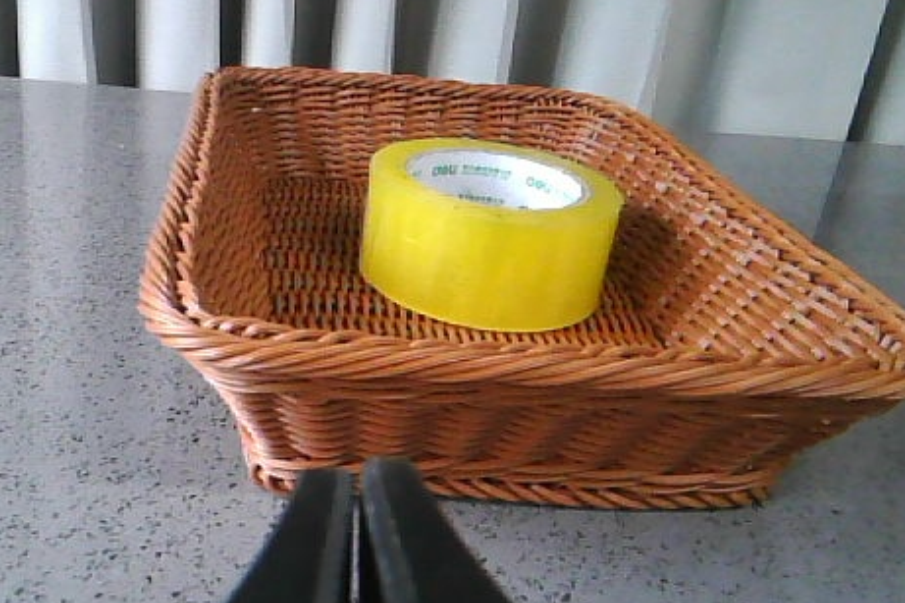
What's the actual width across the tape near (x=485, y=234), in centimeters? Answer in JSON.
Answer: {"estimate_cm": 10.7}
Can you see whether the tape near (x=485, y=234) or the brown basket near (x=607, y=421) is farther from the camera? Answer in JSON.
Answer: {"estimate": "tape"}
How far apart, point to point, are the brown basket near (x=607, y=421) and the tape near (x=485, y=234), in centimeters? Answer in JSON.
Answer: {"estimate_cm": 11.4}
